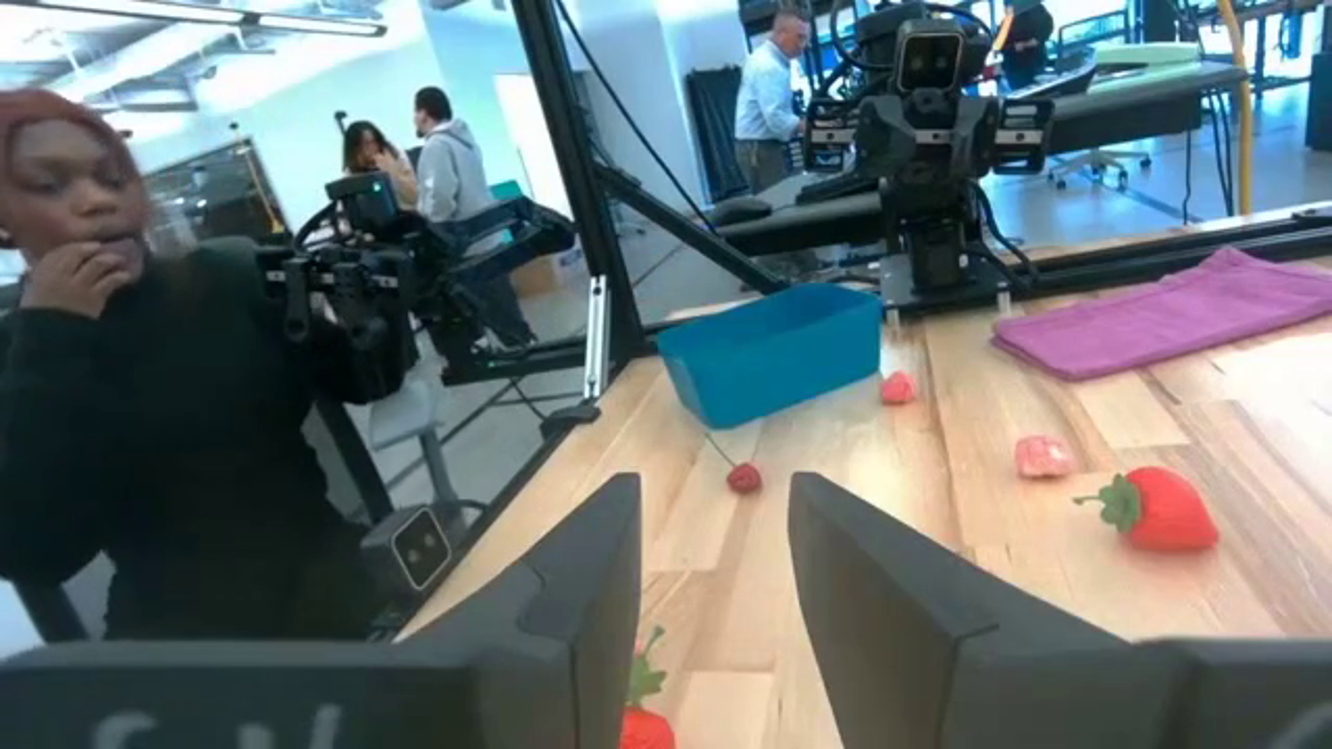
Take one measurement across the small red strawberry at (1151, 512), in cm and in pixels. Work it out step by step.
Actual size ≈ 3.9 cm
Edges: (1130, 542), (1178, 477)
Size in the image = √((1178 - 1130)² + (542 - 477)²) = 81 px
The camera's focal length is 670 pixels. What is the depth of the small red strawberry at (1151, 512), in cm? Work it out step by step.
Depth = focal length × actual size / size in the image = 670 × 3.9 / 81 = 32.3 cm
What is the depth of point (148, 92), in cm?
343.3
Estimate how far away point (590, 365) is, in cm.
75.7
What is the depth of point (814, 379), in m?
0.581
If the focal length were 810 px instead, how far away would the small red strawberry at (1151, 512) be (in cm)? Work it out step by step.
Depth = focal length × actual size / size in the image = 810 × 3.9 / 81 = 39.0 cm
